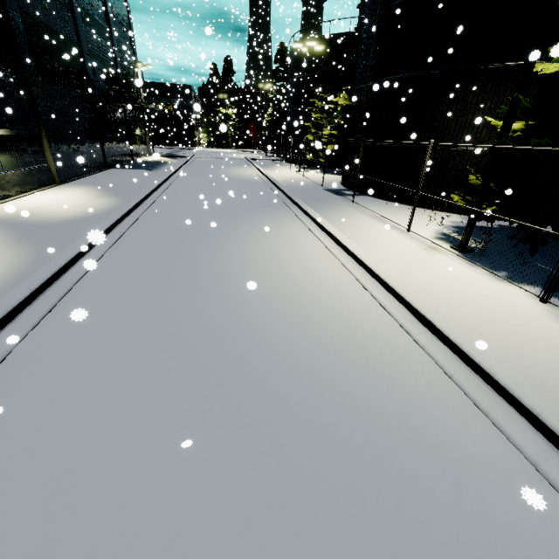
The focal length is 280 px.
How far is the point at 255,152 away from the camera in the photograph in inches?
575

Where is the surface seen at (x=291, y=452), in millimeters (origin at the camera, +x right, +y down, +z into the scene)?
(132, 1926, 3121)

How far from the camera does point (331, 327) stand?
522 centimetres

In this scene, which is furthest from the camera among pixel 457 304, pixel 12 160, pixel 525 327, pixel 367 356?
pixel 12 160

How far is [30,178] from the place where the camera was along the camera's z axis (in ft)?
45.0

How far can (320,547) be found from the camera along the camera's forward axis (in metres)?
2.40

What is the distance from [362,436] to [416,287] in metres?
4.71

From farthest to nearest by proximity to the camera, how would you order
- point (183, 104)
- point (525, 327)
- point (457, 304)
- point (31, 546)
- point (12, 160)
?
point (183, 104), point (12, 160), point (457, 304), point (525, 327), point (31, 546)

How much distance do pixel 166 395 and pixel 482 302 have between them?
257 inches

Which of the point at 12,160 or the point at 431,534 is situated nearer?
the point at 431,534

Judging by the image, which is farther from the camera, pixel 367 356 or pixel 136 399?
pixel 367 356

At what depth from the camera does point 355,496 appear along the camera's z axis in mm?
2771

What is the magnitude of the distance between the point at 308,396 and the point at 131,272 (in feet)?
17.5

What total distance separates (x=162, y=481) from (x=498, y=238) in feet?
42.0

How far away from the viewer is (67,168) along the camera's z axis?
675 inches

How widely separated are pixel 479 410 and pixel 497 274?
499cm

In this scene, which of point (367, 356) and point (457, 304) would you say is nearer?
point (367, 356)

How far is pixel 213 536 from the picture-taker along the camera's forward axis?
2426 millimetres

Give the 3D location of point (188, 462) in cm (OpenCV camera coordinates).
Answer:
(-97, 195, 298)

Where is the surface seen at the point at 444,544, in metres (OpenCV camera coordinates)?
(1.45, 2.33, 2.46)

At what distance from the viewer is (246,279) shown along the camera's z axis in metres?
6.83

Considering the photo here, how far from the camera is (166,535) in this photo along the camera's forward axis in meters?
2.42

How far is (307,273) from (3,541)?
6226 millimetres
